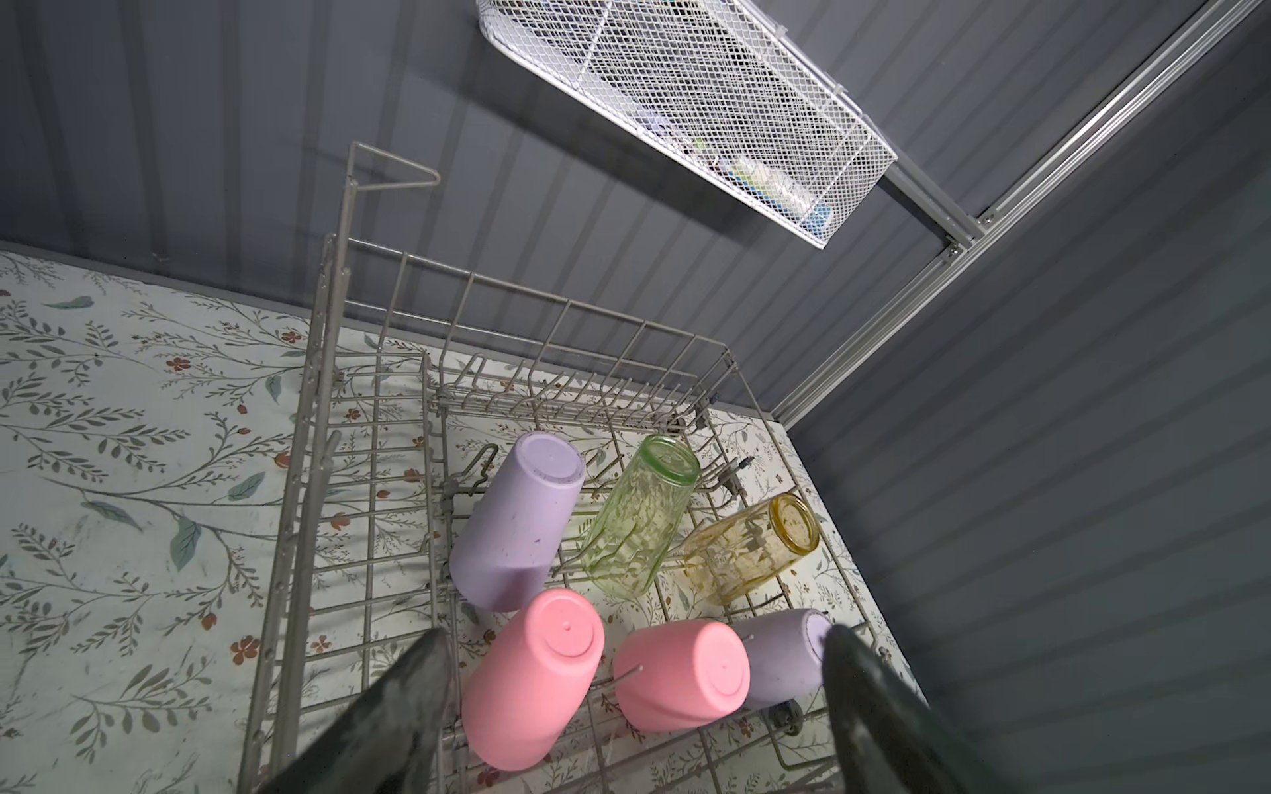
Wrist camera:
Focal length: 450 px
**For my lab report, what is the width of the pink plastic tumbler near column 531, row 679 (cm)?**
Around 7.0 cm

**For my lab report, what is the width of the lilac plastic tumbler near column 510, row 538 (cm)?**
Around 7.2 cm

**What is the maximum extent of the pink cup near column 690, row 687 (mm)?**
Around 115 mm

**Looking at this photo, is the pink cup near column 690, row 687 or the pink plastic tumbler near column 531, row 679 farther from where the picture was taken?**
The pink cup

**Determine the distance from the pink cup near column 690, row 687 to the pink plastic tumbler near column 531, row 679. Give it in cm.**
Around 12.6 cm

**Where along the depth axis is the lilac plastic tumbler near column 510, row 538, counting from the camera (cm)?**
Around 34.1 cm

